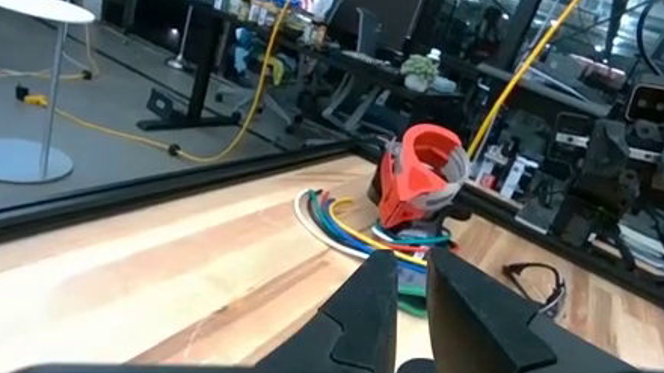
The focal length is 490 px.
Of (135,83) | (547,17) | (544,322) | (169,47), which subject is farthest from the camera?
(169,47)

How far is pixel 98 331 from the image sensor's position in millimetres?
312

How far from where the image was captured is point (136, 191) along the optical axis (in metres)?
0.463

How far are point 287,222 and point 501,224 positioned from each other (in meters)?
0.375

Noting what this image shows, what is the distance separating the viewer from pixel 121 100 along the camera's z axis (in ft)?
10.672

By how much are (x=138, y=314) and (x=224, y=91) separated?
3.723 meters

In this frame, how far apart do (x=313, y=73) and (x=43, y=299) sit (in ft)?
11.251

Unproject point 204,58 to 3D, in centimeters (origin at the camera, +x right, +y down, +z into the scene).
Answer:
(-78.8, -79.8, 307.6)

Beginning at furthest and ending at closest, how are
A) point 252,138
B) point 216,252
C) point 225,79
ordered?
point 225,79 > point 252,138 > point 216,252

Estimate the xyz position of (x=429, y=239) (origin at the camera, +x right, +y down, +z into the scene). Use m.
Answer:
(0.105, 0.057, 0.522)

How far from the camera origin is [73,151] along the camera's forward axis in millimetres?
2371

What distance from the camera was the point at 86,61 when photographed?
375.9cm

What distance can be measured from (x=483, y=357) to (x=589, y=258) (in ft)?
2.373

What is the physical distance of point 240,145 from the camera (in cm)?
314.8

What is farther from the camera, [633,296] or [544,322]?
[633,296]

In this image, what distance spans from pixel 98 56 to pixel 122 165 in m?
2.041

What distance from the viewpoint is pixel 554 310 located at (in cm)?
48.6

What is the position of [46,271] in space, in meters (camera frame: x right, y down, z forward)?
(-0.198, 0.059, 0.347)

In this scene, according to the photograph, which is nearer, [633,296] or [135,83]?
[633,296]

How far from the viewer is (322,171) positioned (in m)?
0.714

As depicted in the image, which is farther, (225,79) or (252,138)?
(225,79)

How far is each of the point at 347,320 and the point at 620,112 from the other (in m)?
0.643

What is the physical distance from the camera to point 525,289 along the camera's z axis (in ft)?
1.851
